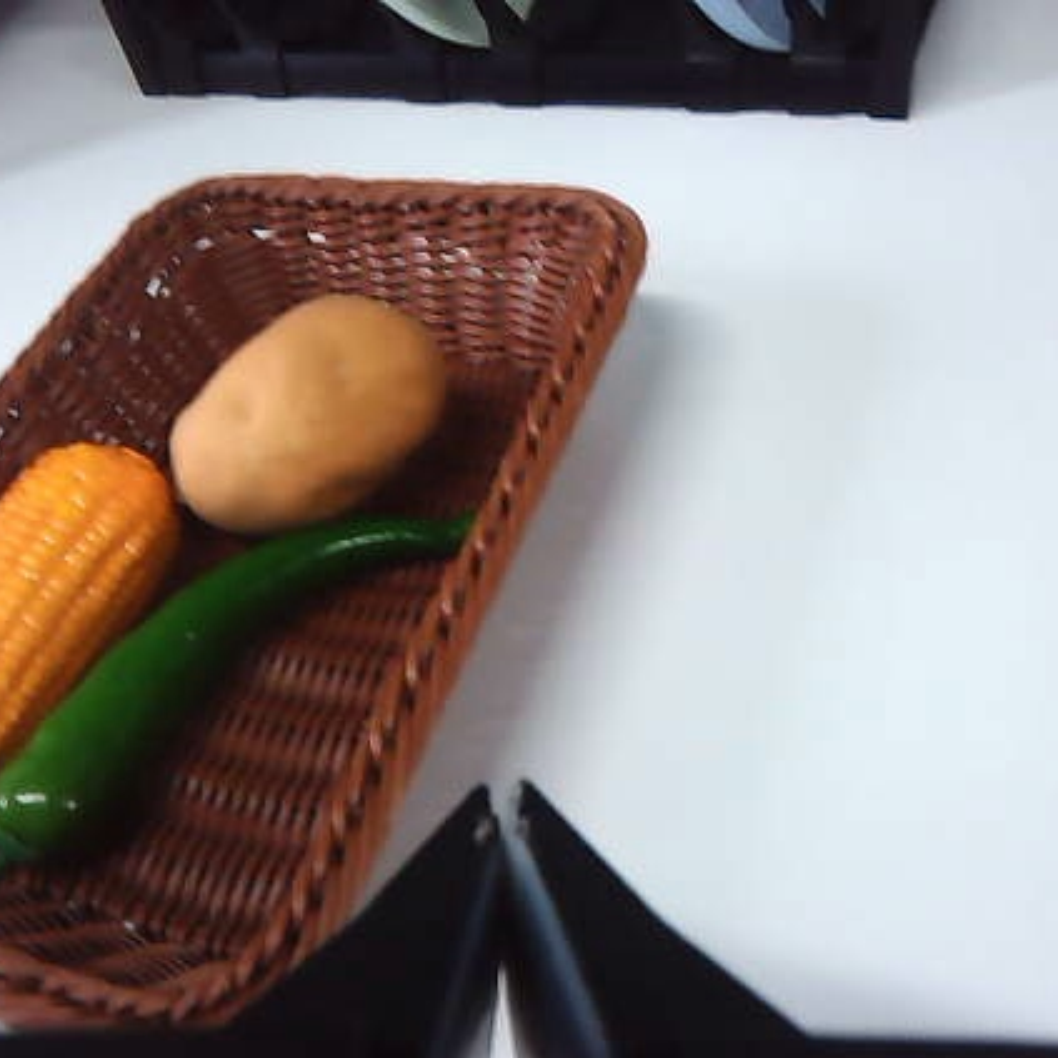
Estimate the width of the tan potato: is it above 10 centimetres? no
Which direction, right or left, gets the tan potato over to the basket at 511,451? right
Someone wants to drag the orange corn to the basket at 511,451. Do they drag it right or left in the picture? right
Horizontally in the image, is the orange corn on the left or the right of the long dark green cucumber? left
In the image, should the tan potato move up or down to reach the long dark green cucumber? down
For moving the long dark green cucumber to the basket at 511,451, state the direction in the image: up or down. up
